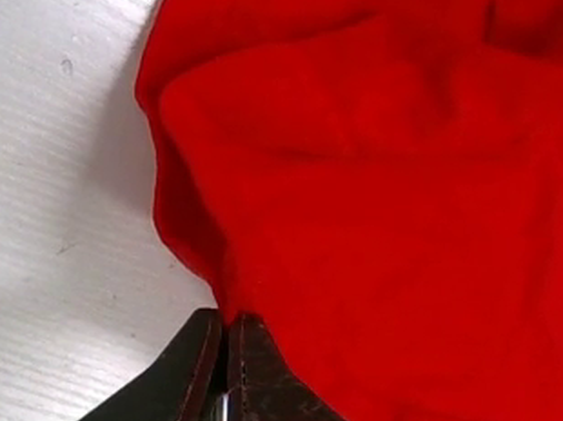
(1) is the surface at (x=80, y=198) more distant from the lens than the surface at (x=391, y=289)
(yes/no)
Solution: No.
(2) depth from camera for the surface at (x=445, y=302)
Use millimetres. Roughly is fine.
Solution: 244 mm.
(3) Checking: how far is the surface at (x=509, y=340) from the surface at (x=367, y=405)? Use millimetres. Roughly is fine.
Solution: 61 mm.
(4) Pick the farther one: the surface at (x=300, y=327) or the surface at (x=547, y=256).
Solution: The surface at (x=547, y=256).
